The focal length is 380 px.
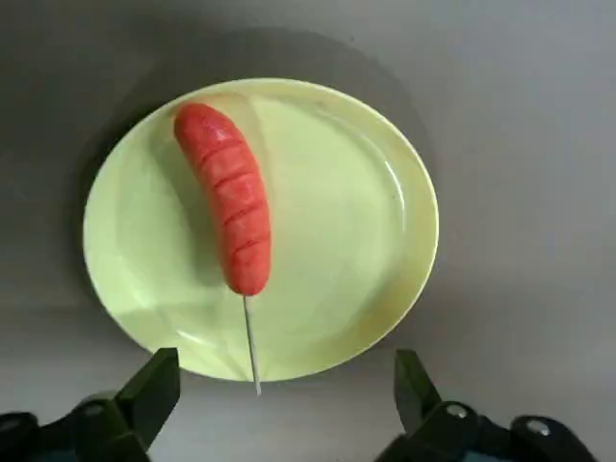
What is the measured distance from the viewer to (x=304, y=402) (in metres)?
0.29

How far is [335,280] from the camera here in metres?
0.24

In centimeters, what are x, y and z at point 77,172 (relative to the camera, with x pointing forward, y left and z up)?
(18.6, 11.5, 2.9)

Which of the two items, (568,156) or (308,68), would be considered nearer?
(308,68)

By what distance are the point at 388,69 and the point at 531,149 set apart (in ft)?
0.32

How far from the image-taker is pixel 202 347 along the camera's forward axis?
0.24 metres

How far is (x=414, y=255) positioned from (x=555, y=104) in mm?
111

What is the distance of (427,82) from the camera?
18.7 cm

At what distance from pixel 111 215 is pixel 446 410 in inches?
7.03

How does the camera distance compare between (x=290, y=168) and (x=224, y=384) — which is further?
(x=224, y=384)

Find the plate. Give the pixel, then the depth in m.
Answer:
(355, 279), 0.237 m

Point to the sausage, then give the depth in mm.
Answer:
[230,198], 173 mm

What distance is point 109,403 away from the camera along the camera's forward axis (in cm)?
10.3

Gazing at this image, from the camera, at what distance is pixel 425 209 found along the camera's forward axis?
20.4cm

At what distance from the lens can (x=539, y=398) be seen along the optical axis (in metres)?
0.33

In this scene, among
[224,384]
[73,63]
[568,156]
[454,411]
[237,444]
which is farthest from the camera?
[237,444]

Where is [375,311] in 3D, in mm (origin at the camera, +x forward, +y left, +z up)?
(242, -44, -52)

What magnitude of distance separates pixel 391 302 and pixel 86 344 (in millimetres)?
196

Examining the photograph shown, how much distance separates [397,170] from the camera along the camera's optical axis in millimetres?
201
